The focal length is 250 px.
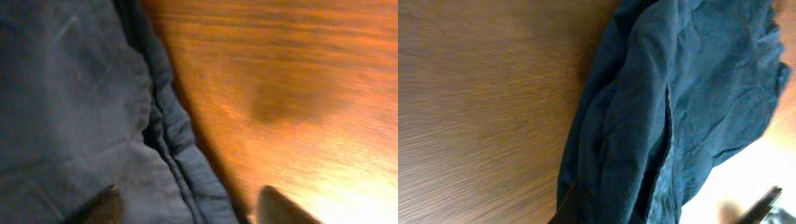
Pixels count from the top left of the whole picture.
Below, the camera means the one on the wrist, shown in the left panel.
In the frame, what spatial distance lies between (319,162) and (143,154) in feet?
0.316

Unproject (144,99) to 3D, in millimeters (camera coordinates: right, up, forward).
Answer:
(-32, 8, 143)

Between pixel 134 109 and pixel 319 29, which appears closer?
pixel 319 29

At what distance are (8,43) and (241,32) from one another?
6.53 inches

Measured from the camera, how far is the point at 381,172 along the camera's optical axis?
4.33 inches

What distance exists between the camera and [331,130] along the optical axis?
0.374 ft

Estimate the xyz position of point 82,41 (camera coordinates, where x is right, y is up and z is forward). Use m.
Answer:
(-0.075, 0.045, 0.152)

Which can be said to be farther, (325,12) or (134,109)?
(134,109)

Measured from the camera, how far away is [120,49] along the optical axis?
144 mm

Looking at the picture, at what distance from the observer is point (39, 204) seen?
0.594 feet

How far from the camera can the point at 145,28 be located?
0.452 feet

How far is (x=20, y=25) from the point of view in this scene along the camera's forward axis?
164mm

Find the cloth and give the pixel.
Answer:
[41,86]

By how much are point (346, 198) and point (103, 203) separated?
4.28 inches

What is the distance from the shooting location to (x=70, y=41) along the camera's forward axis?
6.10 inches

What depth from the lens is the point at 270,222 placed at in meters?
0.082

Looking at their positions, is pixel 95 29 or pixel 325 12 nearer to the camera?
pixel 325 12
